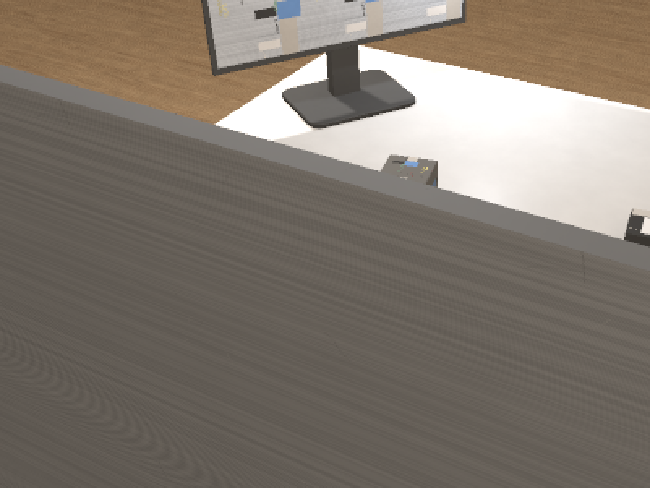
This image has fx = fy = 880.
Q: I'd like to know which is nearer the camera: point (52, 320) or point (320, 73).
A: Point (52, 320) sits closer.
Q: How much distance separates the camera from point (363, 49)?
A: 1.90 meters or so.
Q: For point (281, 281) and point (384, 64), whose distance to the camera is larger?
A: It would be point (384, 64).
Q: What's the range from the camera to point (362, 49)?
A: It's roughly 1.90 meters from the lens.
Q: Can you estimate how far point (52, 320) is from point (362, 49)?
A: That's roughly 1.25 meters.
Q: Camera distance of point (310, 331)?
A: Roughly 0.59 meters from the viewpoint.
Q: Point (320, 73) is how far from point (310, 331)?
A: I'd say 1.28 meters.
